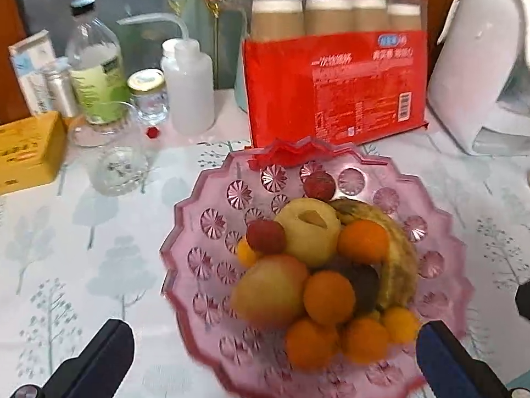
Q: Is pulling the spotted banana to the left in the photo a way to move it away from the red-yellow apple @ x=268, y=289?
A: No.
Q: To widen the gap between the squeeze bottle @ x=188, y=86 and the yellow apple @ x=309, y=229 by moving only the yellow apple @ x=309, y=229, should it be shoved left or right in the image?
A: Right.
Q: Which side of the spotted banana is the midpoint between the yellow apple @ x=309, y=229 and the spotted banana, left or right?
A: Left.
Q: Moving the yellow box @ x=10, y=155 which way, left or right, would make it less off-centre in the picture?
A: Right.
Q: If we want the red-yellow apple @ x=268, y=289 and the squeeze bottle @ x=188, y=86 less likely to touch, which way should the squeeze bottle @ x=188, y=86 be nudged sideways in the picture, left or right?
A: Left.
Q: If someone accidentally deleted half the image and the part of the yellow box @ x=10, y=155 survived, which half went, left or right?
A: Right.
